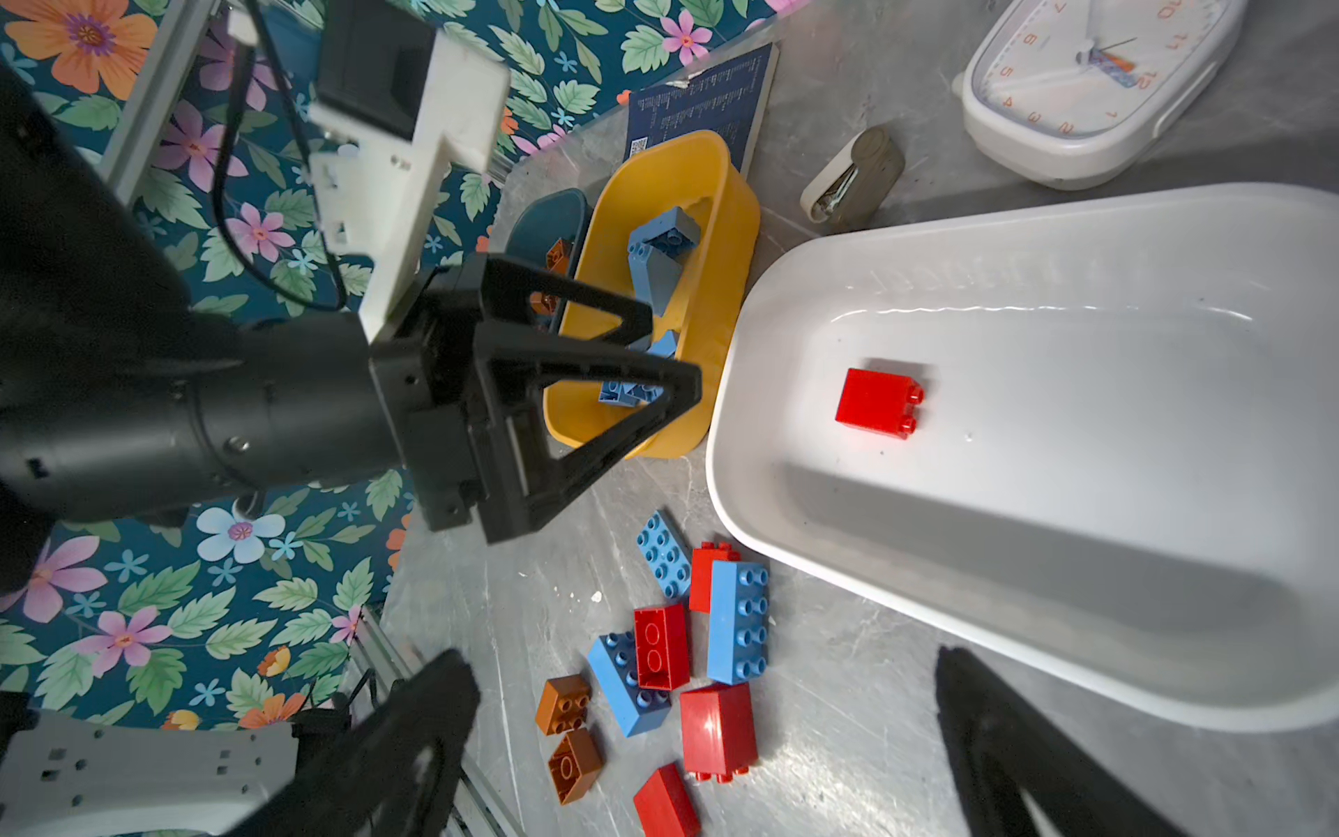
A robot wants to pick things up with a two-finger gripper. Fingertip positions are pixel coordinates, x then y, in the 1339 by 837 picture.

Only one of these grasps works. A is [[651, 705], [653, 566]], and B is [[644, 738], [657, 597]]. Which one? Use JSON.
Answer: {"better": "B", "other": "finger_hits_object"}

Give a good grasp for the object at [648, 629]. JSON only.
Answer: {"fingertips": [[651, 596], [665, 746]]}

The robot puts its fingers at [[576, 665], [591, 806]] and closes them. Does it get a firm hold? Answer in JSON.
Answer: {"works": true}

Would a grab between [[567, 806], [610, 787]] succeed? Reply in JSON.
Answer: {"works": false, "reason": "slips"}

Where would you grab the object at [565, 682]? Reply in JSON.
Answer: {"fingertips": [[565, 672], [591, 804]]}

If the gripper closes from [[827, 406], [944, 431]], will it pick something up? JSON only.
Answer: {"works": true}

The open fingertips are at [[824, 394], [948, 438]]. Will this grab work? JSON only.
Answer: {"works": true}

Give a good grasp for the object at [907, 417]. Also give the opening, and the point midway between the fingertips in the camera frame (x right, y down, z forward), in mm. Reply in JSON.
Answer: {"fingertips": [[871, 452], [895, 361]], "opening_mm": 52, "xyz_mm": [114, -1, 277]}

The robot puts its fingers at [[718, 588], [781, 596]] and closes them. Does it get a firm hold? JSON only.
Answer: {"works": true}

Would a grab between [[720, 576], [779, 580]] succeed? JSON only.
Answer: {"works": false, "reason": "blocked"}

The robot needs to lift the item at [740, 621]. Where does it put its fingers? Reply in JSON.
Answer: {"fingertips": [[706, 604], [794, 620]]}

